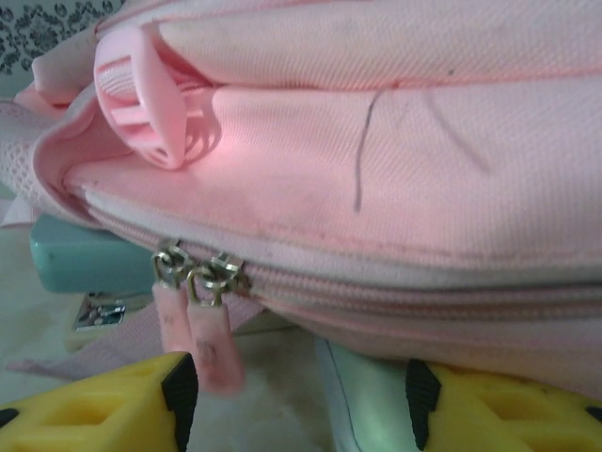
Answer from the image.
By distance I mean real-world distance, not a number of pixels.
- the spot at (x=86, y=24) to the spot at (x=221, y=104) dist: 21 inches
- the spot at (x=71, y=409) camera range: 3 inches
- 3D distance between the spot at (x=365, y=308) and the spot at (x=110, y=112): 4 inches
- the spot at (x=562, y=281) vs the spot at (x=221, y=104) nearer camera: the spot at (x=562, y=281)
